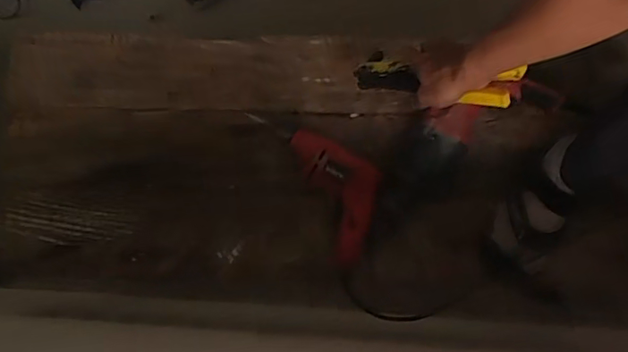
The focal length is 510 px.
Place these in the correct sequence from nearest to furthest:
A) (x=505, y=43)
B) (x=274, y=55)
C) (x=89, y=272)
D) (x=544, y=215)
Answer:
(x=505, y=43) → (x=544, y=215) → (x=89, y=272) → (x=274, y=55)

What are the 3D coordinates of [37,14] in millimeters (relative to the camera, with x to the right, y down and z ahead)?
(-917, -535, 1753)

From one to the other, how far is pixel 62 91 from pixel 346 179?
56.6 cm

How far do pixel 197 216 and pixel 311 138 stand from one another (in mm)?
236

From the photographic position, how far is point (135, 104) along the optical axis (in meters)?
0.925

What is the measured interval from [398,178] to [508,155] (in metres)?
0.185

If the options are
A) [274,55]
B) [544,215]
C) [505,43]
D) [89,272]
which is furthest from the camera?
[274,55]

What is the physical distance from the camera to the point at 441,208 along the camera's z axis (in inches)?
30.89

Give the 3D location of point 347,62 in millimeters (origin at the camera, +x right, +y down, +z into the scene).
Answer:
(62, -208, 934)

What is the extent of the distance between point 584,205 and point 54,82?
0.946 meters

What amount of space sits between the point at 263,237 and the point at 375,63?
0.339 meters

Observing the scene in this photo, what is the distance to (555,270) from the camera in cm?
79.1

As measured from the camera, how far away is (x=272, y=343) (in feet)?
2.524

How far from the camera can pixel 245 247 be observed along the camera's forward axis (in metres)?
0.859

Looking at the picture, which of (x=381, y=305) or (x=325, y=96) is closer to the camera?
(x=381, y=305)

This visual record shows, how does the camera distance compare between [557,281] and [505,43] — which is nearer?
[505,43]

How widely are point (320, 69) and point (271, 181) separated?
227 millimetres

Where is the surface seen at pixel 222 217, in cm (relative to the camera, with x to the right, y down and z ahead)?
(-15.5, 7.1, 87.1)

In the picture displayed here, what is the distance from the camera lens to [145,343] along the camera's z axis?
741 mm

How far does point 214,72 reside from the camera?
3.063ft

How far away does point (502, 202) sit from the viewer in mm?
780

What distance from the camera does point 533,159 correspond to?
31.33 inches

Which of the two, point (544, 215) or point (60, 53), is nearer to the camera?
point (544, 215)
